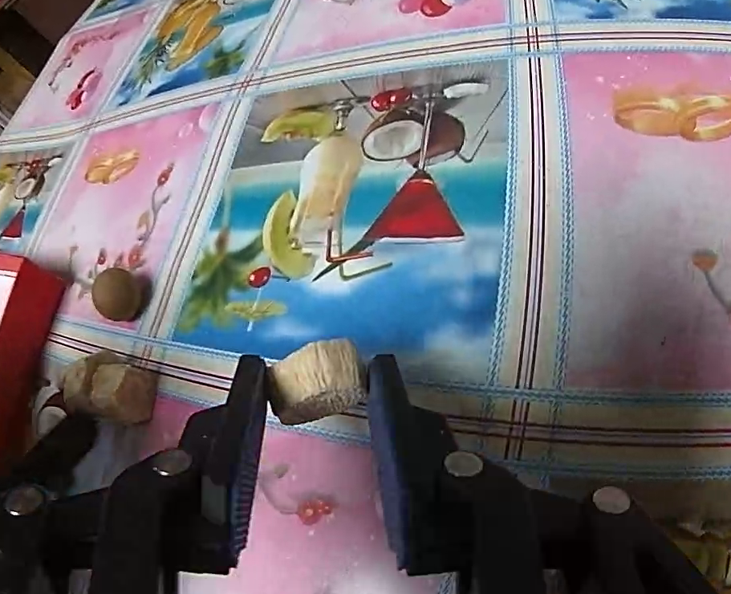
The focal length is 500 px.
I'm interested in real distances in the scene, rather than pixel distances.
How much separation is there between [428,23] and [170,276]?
163 mm

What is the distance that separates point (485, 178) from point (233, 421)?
0.114 metres

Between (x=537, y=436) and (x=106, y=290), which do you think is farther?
(x=106, y=290)

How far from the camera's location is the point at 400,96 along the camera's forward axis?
0.617ft

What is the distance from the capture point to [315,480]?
142 mm

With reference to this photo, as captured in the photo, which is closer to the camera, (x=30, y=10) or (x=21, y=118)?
(x=21, y=118)

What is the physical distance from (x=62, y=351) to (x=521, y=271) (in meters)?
0.208

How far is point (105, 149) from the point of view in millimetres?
267

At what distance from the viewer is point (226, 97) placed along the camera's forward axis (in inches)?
9.22

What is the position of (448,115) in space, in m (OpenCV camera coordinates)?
(0.033, -0.068, 0.176)

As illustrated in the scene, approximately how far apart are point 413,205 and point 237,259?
0.072 m

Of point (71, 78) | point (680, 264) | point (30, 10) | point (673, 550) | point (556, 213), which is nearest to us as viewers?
point (673, 550)

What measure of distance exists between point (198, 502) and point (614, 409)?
104 mm

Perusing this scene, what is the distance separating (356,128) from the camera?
0.625 feet

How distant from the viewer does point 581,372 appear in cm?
12.6

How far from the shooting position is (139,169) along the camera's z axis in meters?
0.241

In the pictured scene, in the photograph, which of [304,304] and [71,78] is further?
[71,78]

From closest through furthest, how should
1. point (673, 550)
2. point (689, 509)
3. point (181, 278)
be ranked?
point (673, 550), point (689, 509), point (181, 278)

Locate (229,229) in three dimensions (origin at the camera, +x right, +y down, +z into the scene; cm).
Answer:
(-5.5, -2.7, 19.6)

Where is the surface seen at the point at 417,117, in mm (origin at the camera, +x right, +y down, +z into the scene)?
(21, -68, 181)

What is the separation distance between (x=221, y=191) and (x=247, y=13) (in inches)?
5.78

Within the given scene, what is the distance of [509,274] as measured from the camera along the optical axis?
14.5 centimetres

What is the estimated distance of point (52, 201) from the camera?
27.2 centimetres
